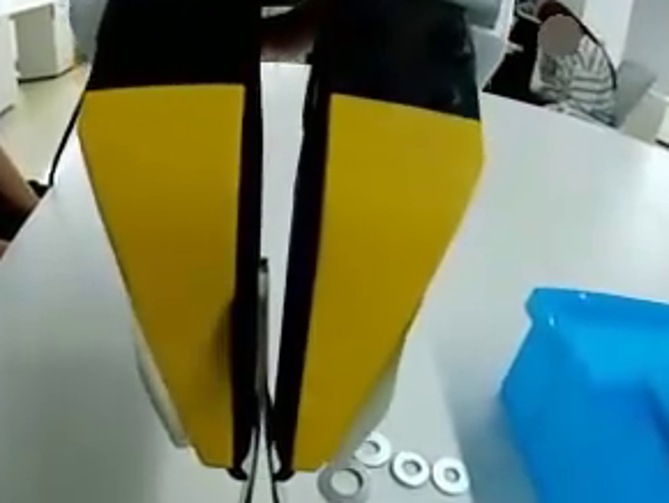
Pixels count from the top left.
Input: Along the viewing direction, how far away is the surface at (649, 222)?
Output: 17.6 inches
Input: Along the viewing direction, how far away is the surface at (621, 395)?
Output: 8.4 inches
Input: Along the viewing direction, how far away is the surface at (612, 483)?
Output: 4.8 inches
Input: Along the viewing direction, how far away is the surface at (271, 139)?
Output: 16.5 inches
